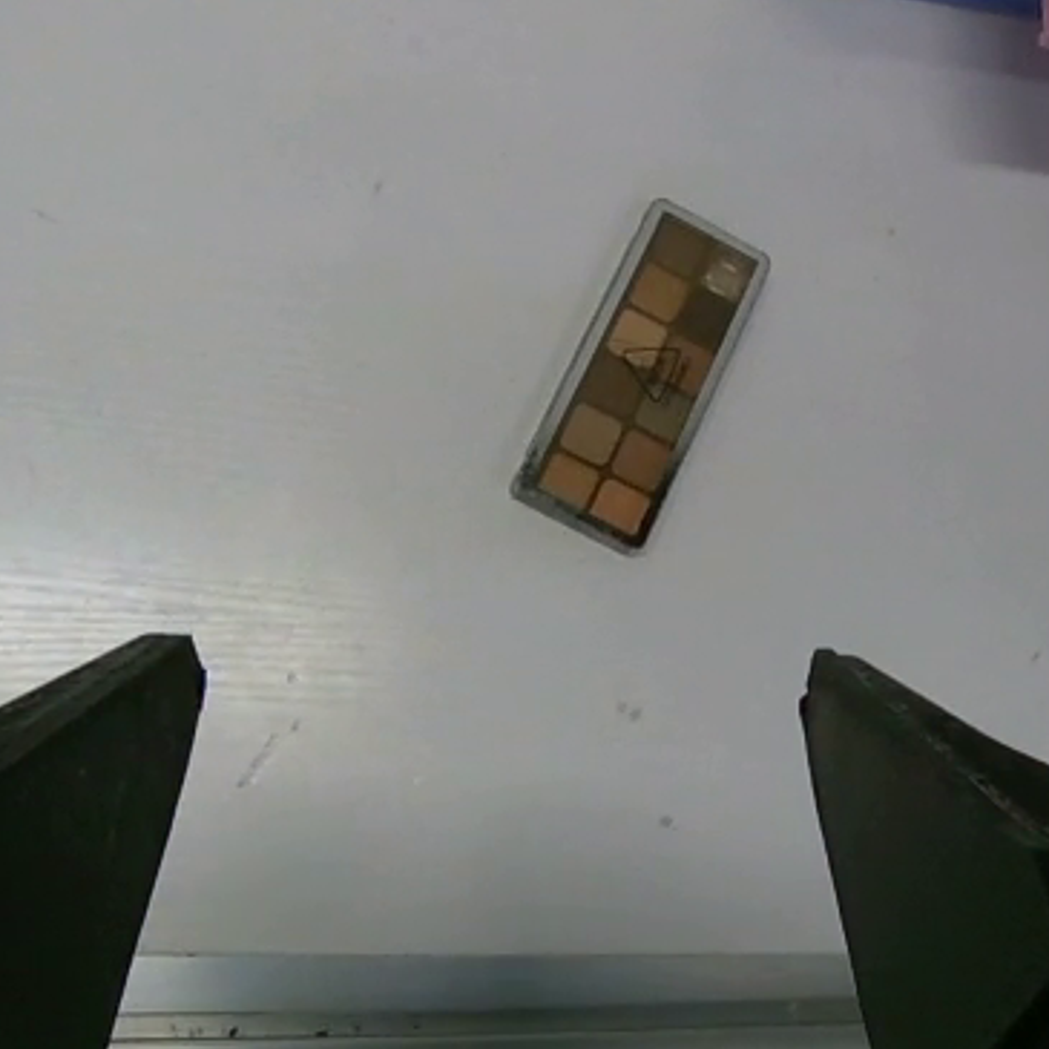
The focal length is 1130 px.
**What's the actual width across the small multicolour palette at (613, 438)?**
5 cm

